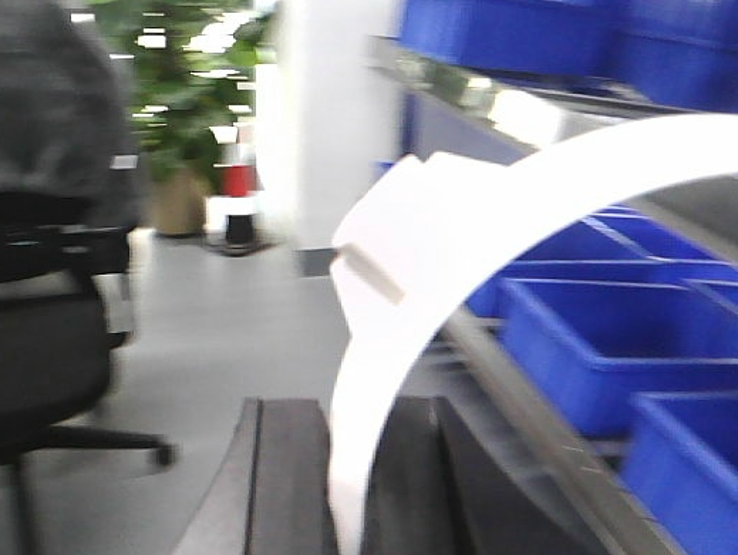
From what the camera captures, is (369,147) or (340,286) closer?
(340,286)

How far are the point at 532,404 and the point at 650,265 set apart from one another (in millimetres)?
533

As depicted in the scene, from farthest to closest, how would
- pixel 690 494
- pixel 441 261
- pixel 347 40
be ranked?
pixel 347 40
pixel 690 494
pixel 441 261

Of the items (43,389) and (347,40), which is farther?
(347,40)

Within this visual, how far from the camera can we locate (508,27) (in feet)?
5.488

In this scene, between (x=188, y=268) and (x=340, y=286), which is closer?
(x=340, y=286)

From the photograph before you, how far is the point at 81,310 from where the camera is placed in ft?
4.864

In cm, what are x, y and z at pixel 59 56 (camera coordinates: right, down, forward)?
(-61.7, -44.1, 138.8)

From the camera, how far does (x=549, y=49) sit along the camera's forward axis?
1735 millimetres

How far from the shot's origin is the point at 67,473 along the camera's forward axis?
5.628 feet

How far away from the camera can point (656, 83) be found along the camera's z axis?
1.502 m

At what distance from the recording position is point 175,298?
2.497 meters

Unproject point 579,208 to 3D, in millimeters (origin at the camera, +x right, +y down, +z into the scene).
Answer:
(26, -8, 87)

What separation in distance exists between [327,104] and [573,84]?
1017 millimetres

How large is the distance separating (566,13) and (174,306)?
154.6 centimetres

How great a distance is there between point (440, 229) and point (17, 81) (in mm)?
1340

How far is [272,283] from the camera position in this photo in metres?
2.600

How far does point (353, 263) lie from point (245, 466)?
0.044 metres

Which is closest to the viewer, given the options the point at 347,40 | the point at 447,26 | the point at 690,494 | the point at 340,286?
the point at 340,286

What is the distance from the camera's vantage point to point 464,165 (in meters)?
0.119

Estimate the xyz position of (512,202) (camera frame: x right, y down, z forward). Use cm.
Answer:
(1.8, -1.0, 9.1)

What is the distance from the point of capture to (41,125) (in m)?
1.392

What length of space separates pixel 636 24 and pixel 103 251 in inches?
50.54
